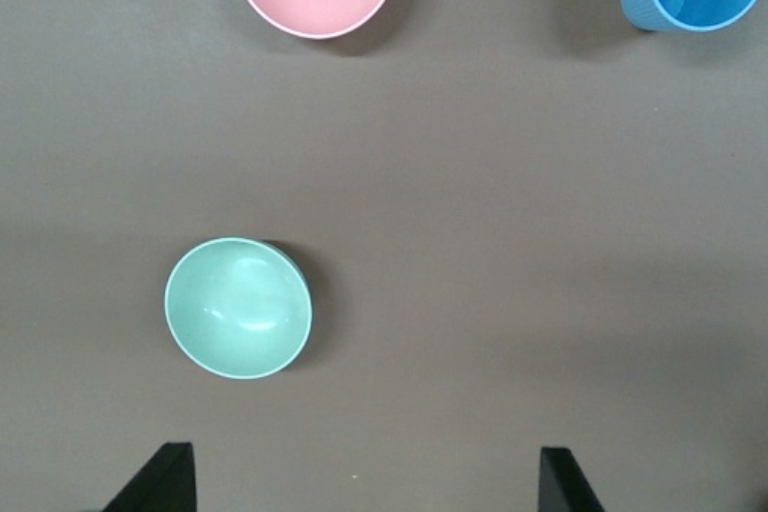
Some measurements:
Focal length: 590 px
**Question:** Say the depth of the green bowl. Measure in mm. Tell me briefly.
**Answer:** 577 mm.

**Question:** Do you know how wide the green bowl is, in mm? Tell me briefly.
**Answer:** Close to 132 mm.

